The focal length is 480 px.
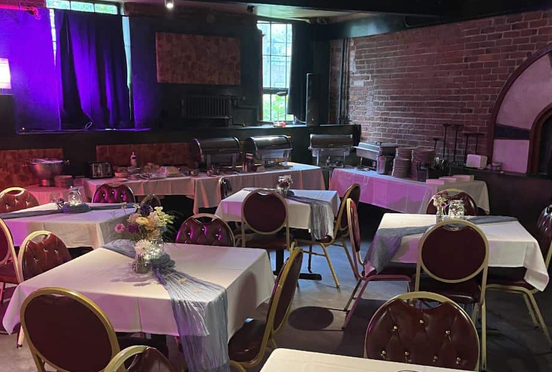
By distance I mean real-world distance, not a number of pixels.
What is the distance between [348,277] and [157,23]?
440 centimetres

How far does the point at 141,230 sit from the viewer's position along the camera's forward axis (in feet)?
7.48

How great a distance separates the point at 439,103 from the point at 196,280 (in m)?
4.52

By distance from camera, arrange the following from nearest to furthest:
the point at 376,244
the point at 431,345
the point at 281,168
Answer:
the point at 431,345 < the point at 376,244 < the point at 281,168

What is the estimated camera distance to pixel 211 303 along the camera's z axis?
1984 millimetres

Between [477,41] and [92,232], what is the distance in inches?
177

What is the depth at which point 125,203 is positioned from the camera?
370 cm

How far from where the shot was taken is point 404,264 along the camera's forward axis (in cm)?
333

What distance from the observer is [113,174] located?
16.9 feet

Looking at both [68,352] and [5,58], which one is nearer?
[68,352]

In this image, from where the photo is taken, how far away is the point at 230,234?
3011 mm

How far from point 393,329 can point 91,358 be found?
3.75 ft

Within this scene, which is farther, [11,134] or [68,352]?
[11,134]

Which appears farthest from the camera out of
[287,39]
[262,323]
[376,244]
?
[287,39]

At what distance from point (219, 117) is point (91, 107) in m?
1.75

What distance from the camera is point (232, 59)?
23.4ft

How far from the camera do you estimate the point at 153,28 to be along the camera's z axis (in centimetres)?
650

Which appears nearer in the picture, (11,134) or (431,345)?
(431,345)

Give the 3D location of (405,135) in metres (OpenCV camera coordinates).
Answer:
(1.70, -0.67, 6.30)

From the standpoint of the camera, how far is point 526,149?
4.95 metres

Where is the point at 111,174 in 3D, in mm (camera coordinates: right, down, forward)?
(-1763, -126, 5100)

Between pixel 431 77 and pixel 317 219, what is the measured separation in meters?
3.00

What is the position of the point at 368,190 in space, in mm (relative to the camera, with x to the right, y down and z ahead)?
(1059, 52, 5479)
